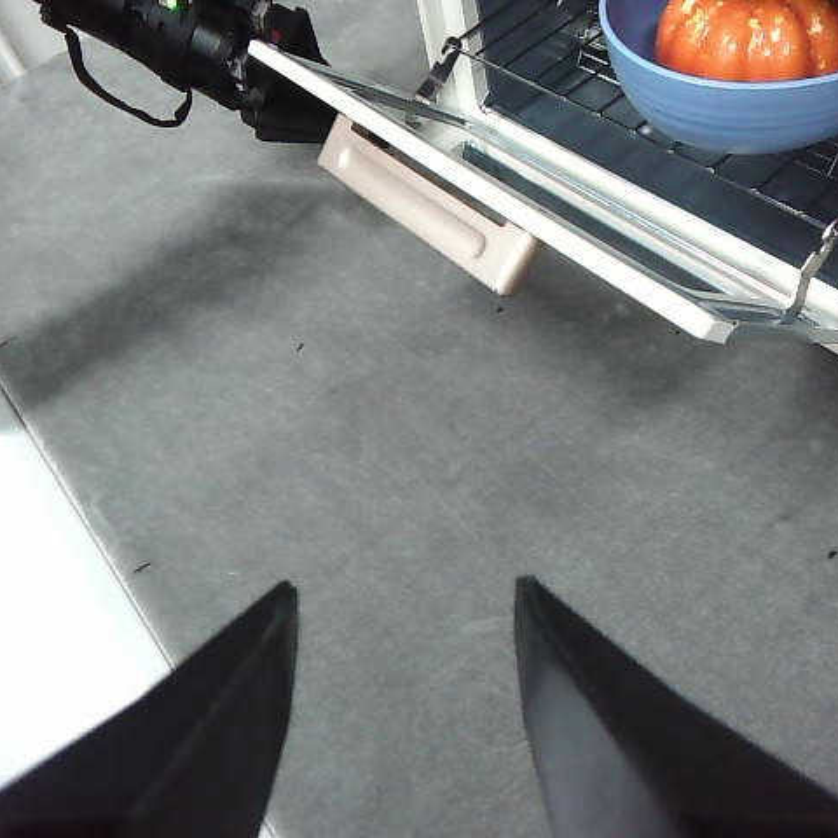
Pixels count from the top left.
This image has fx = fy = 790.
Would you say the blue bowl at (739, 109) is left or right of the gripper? right
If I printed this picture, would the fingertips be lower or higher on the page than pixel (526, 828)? higher
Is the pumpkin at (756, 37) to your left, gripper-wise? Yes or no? no
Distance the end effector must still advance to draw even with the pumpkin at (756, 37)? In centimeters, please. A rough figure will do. 25 centimeters
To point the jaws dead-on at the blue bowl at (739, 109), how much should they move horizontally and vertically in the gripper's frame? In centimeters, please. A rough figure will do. right: 14 centimeters, up: 7 centimeters
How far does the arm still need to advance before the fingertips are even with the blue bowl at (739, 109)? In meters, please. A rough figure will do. 0.24 meters
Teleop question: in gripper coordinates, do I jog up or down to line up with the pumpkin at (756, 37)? up
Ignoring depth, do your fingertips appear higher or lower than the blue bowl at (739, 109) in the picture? lower
